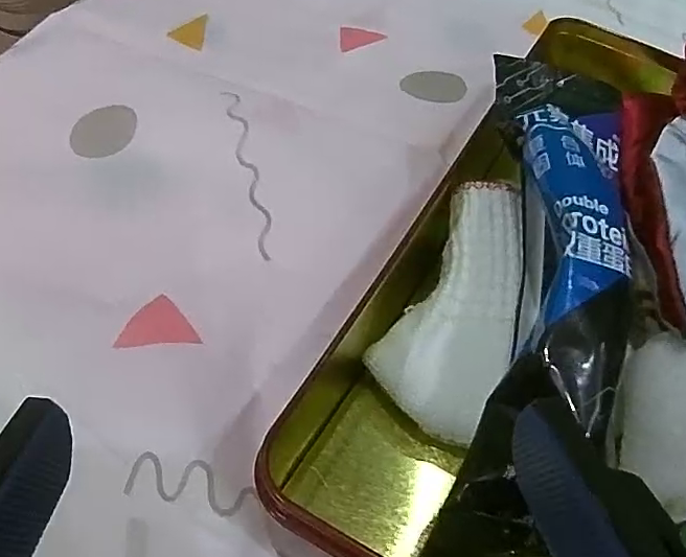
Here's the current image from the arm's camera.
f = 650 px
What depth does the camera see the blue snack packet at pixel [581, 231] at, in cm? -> 15.1
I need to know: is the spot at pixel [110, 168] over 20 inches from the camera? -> no
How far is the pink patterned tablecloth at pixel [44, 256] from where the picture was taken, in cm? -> 22.6
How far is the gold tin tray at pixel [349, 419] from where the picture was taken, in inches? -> 7.6
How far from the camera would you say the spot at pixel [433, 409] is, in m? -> 0.180
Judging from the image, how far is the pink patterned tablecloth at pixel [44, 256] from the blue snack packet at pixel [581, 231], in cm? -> 18.7
